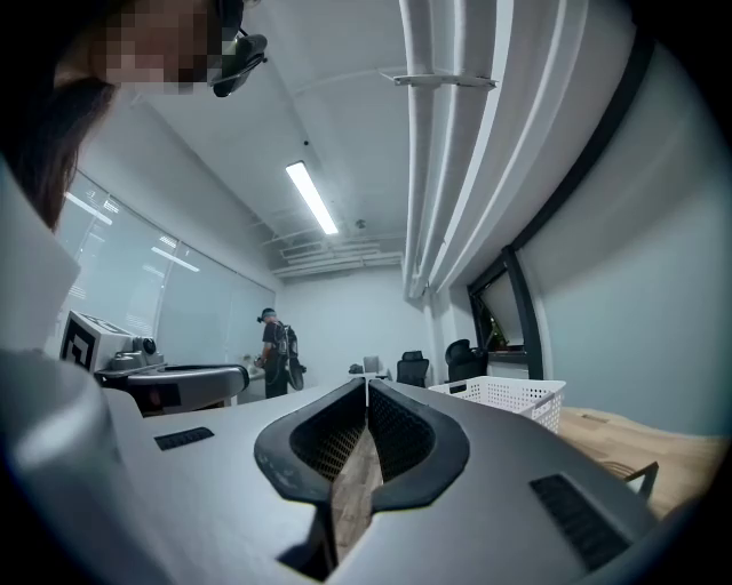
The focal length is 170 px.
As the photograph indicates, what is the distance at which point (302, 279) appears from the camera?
378.2 cm

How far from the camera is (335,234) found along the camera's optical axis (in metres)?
3.317

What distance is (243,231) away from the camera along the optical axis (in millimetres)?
2670

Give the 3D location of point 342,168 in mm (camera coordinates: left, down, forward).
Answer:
(318, -1696, 1975)

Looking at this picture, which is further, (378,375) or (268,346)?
(378,375)

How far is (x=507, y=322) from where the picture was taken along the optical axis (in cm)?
158.6

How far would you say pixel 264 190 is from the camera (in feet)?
7.240

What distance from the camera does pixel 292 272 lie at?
3.495m

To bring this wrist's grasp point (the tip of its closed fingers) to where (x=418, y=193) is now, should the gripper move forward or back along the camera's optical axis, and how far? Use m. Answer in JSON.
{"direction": "forward", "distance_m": 0.868}

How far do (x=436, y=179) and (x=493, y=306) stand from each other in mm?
1623

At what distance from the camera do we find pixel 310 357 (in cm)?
319.4

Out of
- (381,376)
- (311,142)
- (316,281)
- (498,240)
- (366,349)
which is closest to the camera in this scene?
(498,240)

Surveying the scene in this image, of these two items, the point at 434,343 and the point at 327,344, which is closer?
the point at 434,343

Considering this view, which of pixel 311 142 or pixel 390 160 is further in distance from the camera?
pixel 390 160

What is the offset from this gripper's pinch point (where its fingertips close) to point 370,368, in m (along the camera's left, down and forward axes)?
(-0.065, 1.157, 2.650)

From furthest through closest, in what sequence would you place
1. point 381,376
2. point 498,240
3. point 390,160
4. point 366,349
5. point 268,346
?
point 366,349
point 381,376
point 268,346
point 390,160
point 498,240

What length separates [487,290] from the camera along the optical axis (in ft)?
5.807

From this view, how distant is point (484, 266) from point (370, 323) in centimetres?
217.5

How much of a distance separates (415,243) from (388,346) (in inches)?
80.87

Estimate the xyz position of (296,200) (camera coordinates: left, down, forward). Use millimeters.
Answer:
(1121, -1542, 2462)

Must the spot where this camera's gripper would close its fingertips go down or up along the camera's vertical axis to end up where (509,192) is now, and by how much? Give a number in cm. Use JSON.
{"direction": "up", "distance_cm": 64.2}

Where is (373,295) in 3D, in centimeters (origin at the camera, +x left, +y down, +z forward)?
(-13.6, -1.4, 337.9)

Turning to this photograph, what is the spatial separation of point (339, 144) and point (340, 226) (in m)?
1.521

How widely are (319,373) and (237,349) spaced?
1.531 metres

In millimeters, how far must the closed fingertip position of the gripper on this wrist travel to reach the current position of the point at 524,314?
1511

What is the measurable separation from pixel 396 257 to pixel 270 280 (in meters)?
2.649

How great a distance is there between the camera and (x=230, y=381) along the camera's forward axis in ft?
0.394
